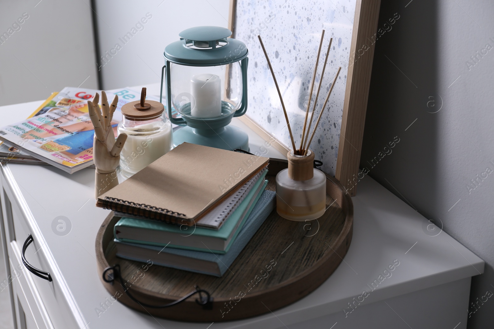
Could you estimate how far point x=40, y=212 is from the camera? ~97.7 cm
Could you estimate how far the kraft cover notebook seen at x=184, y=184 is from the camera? ~88.3 cm
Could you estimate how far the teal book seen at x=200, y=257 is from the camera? ~82.3 cm
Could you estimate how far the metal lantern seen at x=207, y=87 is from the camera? ~105.4 cm
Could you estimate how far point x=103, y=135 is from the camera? ~96.0 cm
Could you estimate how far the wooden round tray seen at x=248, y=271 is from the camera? ~84.2 cm
